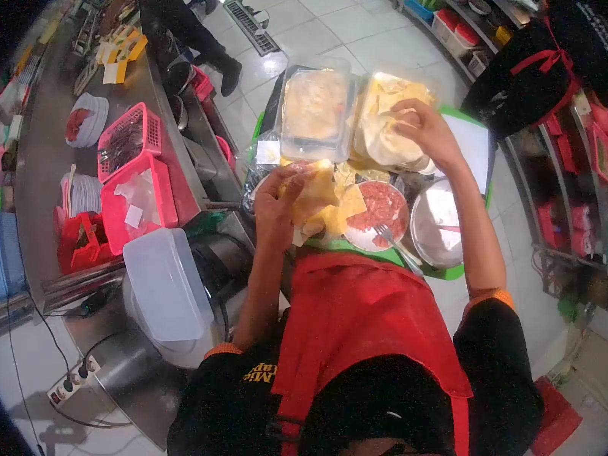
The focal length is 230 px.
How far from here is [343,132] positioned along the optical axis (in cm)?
51.4

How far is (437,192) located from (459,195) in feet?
0.864

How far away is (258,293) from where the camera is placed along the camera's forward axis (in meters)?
0.353

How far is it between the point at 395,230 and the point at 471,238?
0.256m

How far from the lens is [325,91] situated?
0.514 meters

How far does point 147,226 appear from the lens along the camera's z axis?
2.148ft

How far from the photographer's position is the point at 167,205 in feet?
1.847

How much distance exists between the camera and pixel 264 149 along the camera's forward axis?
0.593 meters

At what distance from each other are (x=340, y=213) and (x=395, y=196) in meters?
0.144

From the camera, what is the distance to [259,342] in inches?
14.50

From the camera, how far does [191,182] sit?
0.647 m

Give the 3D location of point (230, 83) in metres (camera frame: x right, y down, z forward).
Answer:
(-0.551, -1.054, 1.412)

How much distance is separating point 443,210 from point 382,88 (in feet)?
1.186

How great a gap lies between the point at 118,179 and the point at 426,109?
0.857 meters

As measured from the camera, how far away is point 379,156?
1.239ft

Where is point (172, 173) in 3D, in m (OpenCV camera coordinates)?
(-0.405, -0.169, 0.624)

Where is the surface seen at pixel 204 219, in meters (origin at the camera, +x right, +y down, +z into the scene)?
(-0.456, -0.043, 1.004)
